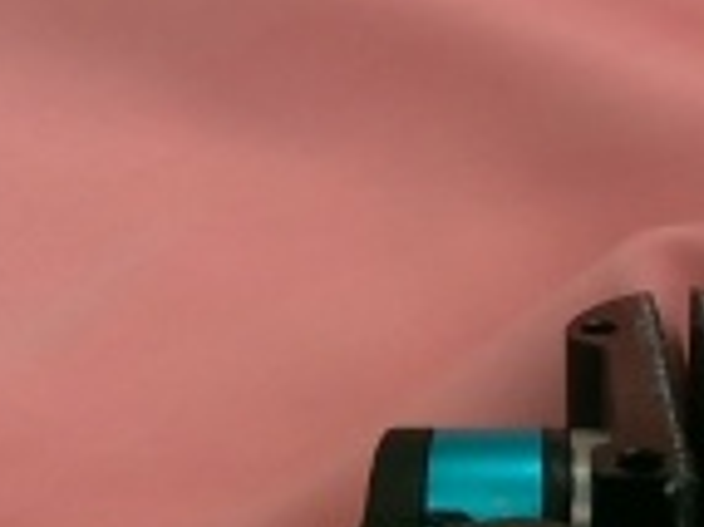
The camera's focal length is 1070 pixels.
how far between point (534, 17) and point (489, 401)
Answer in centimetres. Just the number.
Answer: 6.2
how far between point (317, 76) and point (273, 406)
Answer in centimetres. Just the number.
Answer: 5.2
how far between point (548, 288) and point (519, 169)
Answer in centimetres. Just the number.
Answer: 1.8
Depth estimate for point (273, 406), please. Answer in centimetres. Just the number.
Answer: 11.7
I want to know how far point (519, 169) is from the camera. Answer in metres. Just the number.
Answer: 0.134
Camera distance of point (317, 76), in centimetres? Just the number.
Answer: 15.0
